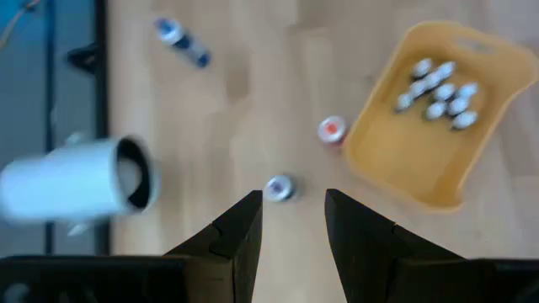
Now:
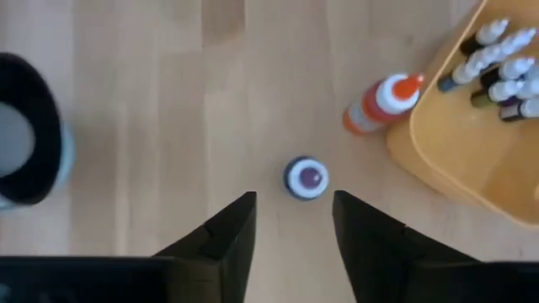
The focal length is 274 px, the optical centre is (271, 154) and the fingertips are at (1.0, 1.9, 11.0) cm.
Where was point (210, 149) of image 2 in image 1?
[236, 174]
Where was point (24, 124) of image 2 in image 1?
[135, 167]
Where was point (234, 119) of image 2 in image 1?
[250, 152]
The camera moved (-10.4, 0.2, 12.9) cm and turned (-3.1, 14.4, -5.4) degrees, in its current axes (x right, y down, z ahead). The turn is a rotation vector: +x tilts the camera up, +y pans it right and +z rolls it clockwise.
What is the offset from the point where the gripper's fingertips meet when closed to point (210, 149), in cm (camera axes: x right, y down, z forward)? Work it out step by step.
Same point in image 1: (236, 174)
Lens distortion: small
Without the rotation = (236, 174) rotated by (3.1, -14.4, 5.4) degrees = (161, 153)
Parallax in x = 161 - 210 = -49 px
Pixels from centre = 161 - 271 = -110 px
Depth = (focal length * move right - pixels from centre * move ahead) / parallax = (274 * (-10.4) - (-110) * 12.9) / (-49) = (-2849.6 - (-1419)) / (-49) = -1430.6 / (-49) = 29.2 cm
Right of the camera = (x - centre x) * depth / focal length = (210 - 271) * 29.2 / 274 = -6.5 cm
Down from the camera = (y - centre y) * depth / focal length = (149 - 154) * 29.2 / 274 = -0.5 cm
Offset = (right, down, depth) - fingertips = (-6.5, -0.5, 29.2) - (1.0, 1.9, 11.0) = (-7.5, -2.4, 18.2) cm
Between the fingers? no
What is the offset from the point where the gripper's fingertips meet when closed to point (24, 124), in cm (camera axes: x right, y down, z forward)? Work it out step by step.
Same point in image 1: (135, 167)
Lens distortion: small, but the point shifts too little to triangulate reliably
Depth by eye: about 20.3 cm
Right of the camera: about -18.7 cm
Down from the camera: about -2.2 cm
Offset = (right, down, depth) - fingertips = (-18.7, -2.2, 20.3) - (1.0, 1.9, 11.0) = (-19.7, -4.1, 9.3) cm
Between the fingers? no
